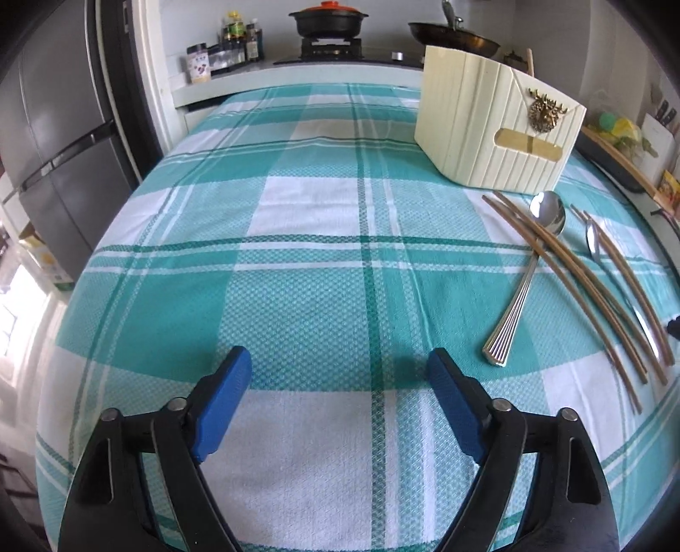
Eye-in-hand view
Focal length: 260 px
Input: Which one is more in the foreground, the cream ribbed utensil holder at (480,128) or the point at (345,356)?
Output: The point at (345,356).
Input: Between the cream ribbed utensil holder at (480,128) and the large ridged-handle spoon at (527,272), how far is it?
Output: 12.3 centimeters.
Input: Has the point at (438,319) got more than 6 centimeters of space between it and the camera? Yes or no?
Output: Yes.
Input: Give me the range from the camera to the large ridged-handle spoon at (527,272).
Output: 15.1 centimeters.
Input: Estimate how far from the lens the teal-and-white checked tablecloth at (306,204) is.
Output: 19.1 centimeters.
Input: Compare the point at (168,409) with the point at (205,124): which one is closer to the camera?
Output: The point at (168,409).
